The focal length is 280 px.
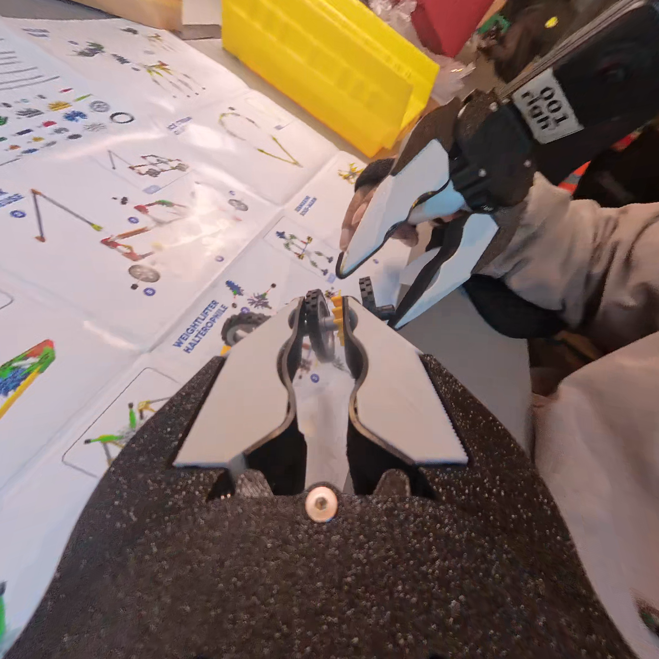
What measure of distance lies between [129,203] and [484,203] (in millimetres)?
257

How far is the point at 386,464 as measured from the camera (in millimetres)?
68

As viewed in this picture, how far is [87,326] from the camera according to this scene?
0.16 metres

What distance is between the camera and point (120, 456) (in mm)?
65

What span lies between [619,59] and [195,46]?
0.48 meters

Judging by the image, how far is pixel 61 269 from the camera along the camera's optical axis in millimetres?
168

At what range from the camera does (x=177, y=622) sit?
3.9 centimetres

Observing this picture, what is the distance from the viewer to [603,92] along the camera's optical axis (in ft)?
0.45

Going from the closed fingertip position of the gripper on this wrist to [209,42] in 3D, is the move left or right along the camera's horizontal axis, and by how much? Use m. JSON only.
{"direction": "left", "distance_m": 0.172}

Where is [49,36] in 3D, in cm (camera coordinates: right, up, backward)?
(-26.4, 27.5, -26.0)

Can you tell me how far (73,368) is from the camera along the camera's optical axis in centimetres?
14.6

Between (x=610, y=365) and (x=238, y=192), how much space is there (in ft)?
1.22

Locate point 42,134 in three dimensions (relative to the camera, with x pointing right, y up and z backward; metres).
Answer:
(-0.215, 0.146, -0.207)

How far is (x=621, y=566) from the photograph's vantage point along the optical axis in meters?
0.17

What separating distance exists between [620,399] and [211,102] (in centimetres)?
49.2

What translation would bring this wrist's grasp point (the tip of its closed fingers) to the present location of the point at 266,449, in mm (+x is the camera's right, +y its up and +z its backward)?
(-15, -43, 86)

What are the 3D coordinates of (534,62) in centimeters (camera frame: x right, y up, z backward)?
(201.5, 262.6, -271.7)

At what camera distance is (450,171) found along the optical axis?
0.18m

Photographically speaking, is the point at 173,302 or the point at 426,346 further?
the point at 426,346

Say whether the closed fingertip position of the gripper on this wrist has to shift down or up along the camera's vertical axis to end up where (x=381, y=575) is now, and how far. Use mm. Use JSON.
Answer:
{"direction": "down", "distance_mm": 53}

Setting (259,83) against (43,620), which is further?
(259,83)

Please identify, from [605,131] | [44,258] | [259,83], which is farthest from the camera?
[605,131]

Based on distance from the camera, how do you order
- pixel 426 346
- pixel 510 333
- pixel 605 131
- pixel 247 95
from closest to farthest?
pixel 426 346
pixel 510 333
pixel 247 95
pixel 605 131

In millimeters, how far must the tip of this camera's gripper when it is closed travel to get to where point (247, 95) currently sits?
376

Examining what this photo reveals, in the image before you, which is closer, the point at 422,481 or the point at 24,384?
the point at 422,481

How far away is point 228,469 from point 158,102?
0.37m

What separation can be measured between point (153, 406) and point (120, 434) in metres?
0.02
